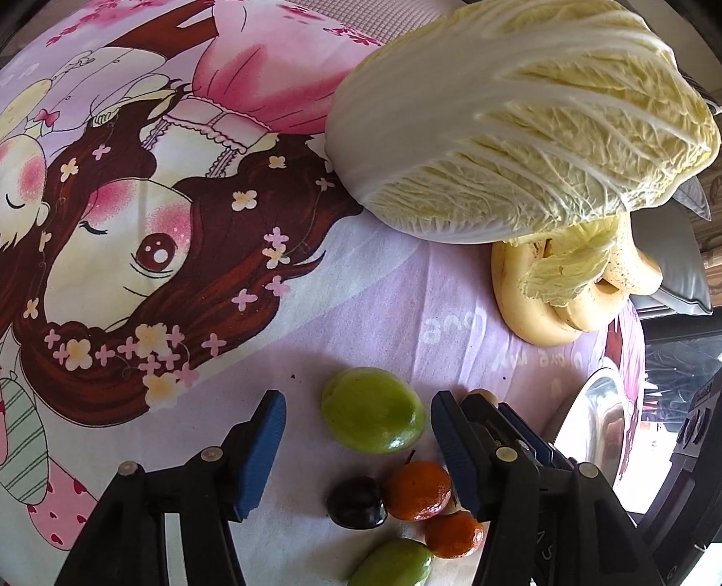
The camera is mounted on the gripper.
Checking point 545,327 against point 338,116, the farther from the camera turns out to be point 545,327.
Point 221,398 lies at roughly 0.116 m from the camera.
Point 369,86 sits 0.097 m from the camera.
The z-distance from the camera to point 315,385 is 0.135 m.
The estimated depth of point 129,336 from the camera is 0.104 m.
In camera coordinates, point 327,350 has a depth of 0.141 m.
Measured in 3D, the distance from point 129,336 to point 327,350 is 0.097 m.
